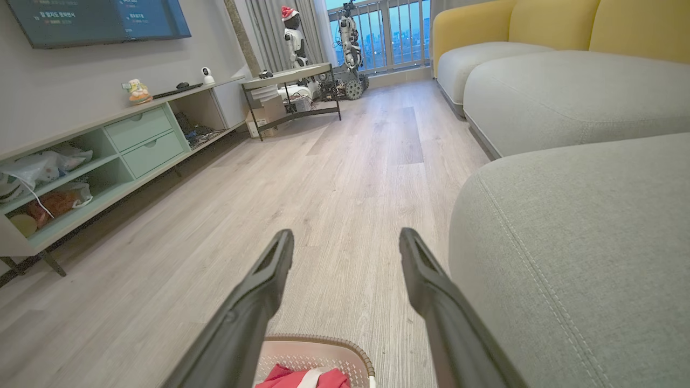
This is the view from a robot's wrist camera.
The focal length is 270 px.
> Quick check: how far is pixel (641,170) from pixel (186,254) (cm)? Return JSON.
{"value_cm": 129.1}
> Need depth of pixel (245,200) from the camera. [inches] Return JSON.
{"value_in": 55.0}
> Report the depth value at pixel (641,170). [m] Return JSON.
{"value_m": 0.353}
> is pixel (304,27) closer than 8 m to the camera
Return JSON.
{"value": true}
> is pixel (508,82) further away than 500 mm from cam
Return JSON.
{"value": true}
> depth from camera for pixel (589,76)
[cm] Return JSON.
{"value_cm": 80.2}
